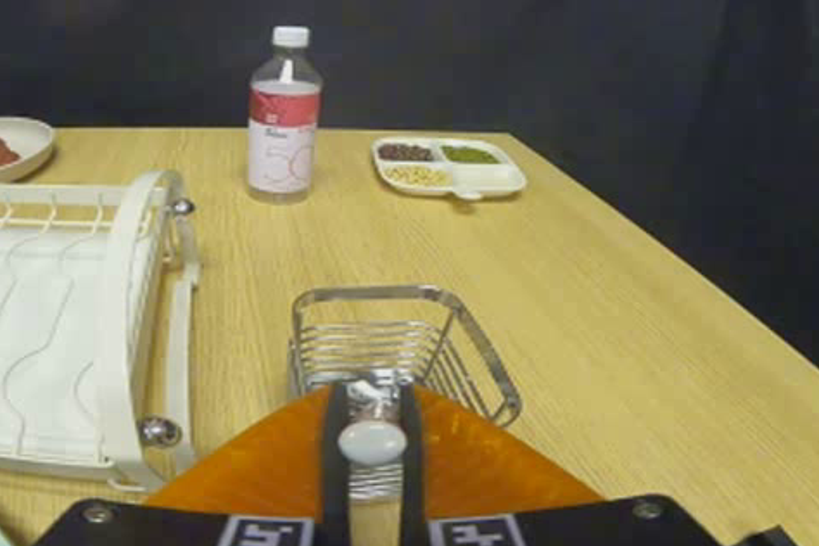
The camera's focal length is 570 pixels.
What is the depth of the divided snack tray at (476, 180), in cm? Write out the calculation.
Real span ≈ 16.6 cm
Edges: (372, 158), (523, 176)
Apparent span = √((523 − 372)² + (176 − 158)²) = 152 px
Distance = focal length × real span ÷ apparent span = 570 × 16.6 ÷ 152 = 62.2 cm
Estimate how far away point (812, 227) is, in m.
0.657
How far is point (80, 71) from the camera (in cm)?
68.2
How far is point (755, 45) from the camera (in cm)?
71.5
